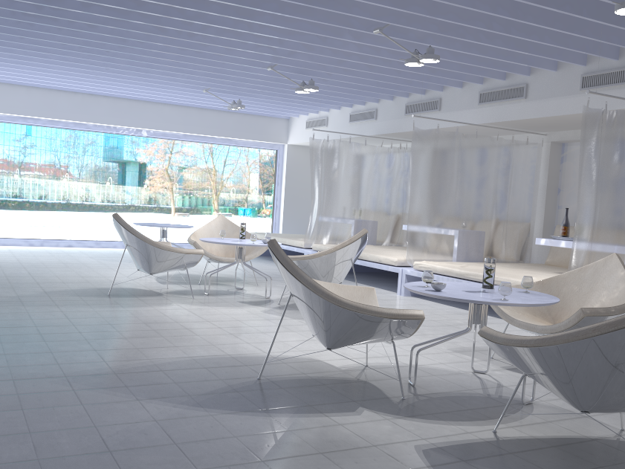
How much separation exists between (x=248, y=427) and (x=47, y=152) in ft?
33.8

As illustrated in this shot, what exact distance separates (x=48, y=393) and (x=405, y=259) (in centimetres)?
506

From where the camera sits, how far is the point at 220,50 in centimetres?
692

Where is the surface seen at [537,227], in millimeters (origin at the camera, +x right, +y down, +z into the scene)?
(2783, -81, 8278)

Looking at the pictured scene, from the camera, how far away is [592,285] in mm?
4401

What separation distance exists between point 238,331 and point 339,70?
13.1ft

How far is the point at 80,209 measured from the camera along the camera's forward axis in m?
12.1

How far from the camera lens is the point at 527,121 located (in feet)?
24.2

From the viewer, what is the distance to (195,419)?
2806 millimetres

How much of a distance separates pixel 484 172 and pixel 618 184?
2327 millimetres

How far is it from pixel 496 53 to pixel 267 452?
5108mm

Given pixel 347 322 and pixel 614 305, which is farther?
pixel 614 305

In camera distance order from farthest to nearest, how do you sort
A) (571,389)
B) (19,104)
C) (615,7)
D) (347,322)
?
(19,104) → (615,7) → (347,322) → (571,389)

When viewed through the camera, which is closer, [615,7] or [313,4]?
[615,7]

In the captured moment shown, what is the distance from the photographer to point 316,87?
7.50 m

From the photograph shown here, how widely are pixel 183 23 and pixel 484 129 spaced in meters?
4.09

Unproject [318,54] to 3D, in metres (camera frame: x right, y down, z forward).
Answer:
(0.06, -1.81, 6.70)

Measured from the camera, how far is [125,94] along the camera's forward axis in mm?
10229

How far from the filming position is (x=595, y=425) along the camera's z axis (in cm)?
315

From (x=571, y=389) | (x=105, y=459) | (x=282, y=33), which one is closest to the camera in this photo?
(x=105, y=459)

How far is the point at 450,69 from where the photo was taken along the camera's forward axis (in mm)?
7088

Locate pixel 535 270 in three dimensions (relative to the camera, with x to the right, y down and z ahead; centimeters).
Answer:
(235, 38, 706)
